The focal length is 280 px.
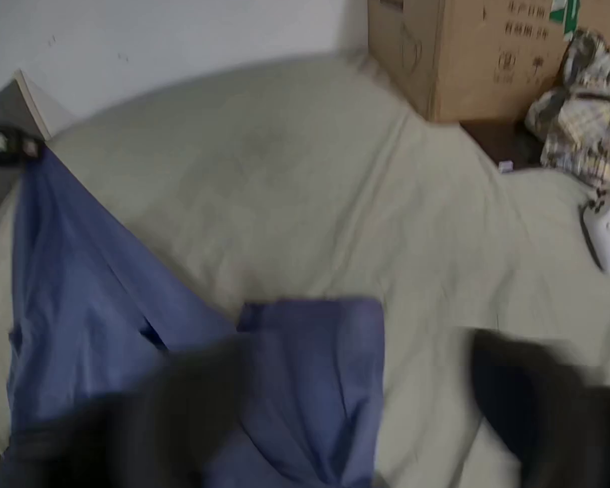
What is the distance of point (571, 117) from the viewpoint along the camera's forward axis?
0.909ft

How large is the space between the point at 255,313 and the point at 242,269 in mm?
72

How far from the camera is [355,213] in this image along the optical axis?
1.193 ft

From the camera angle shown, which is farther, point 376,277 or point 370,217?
point 370,217

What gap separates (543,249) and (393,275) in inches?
7.94

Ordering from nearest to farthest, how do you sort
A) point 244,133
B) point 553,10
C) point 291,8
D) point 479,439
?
point 479,439, point 553,10, point 244,133, point 291,8

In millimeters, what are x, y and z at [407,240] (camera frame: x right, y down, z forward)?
(120, -2, 322)

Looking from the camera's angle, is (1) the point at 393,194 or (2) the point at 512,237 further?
(1) the point at 393,194

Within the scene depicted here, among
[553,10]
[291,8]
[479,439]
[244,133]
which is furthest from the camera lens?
[291,8]

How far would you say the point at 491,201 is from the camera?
0.334 meters

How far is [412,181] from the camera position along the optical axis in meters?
0.385

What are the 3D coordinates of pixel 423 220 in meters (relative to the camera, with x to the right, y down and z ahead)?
(0.149, -0.027, 0.337)

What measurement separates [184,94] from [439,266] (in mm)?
914

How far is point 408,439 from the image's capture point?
0.200m

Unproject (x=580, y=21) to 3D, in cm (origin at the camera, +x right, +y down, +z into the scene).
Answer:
(48.4, -39.9, 22.7)

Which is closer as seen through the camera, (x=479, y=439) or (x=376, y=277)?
(x=479, y=439)

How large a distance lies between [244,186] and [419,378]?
14.02 inches

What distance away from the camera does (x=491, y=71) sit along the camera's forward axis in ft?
1.144

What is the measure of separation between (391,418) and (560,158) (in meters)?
0.448

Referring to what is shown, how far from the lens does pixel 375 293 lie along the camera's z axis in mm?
290

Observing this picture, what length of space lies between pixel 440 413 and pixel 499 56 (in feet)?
1.712

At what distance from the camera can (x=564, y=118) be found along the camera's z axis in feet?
0.938

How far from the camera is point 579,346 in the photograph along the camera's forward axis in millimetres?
192
